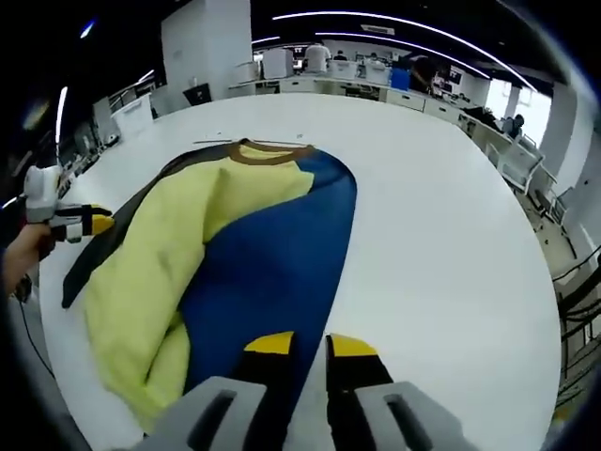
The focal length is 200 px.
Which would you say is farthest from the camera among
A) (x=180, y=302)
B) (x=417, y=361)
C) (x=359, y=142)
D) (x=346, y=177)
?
(x=359, y=142)

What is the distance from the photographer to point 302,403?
0.09 meters

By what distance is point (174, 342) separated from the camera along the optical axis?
0.11 metres

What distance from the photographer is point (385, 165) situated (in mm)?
263

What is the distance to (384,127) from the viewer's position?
1.287 feet

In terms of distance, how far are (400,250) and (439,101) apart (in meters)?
2.28

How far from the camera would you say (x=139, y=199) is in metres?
0.22

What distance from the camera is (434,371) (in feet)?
0.32

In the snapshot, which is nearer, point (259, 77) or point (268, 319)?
point (268, 319)

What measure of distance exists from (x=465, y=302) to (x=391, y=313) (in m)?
0.08

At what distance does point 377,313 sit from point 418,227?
106 mm

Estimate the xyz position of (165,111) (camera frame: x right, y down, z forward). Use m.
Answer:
(-2.295, -2.110, 2.050)

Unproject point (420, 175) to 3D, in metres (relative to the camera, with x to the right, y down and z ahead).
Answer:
(0.169, -0.100, 0.252)

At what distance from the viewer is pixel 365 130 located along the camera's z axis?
1.202 feet

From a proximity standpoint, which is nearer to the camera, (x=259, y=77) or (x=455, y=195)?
(x=455, y=195)

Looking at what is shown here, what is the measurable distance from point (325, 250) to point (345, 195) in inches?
3.01

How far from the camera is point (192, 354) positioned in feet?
0.35

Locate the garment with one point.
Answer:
(160,272)
